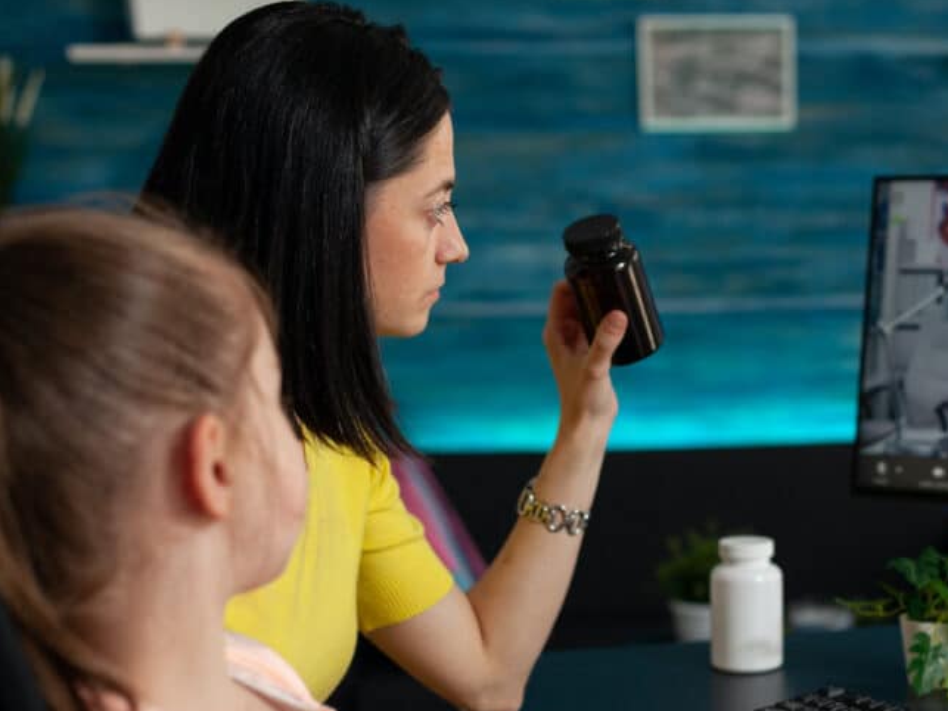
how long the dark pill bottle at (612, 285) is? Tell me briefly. close to 0.4 feet
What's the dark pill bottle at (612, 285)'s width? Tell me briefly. Something like 0.2 feet.
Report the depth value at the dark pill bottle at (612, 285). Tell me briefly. Roughly 7.8 feet.
